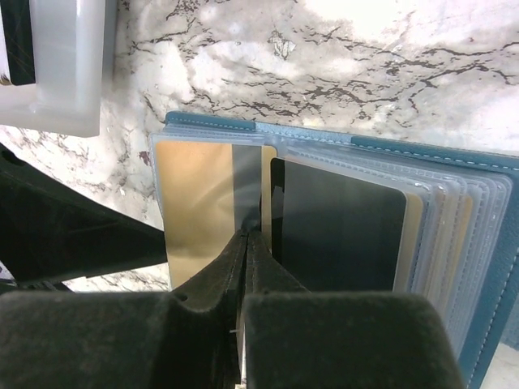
In image terms, the vertical direction the dark card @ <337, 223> must move to reach the blue card holder @ <336, 149> is up.
The blue card holder @ <336, 149> is, relative to the gripper in this image, on the right.
Horizontally, the dark card falls on this side of the gripper in the photo: right
